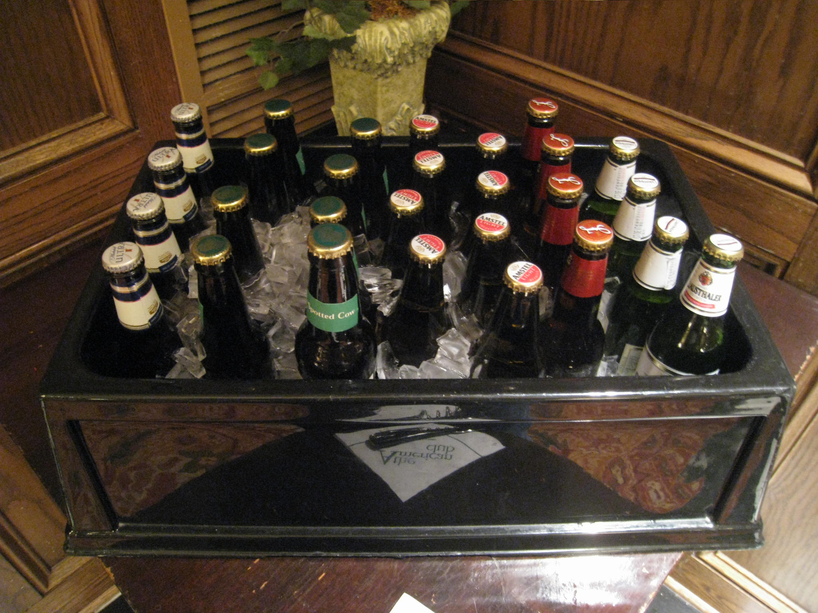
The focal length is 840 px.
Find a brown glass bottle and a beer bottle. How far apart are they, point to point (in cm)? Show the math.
Brown glass bottle: pixel (578, 307), depth ≈ 61.8 cm
Beer bottle: pixel (645, 294), depth ≈ 64.7 cm
Gap across the image ≈ 5.8 cm
Depth gap = 64.7 - 61.8 = 2.9 cm
Total distance = √(gap across the image² + depth gap²) = √(5.8² + 2.9²) = 6.5 cm
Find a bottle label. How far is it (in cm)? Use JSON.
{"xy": [708, 289], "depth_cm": 57.7}
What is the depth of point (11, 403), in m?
0.680
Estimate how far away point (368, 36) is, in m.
0.744
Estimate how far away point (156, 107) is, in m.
0.779
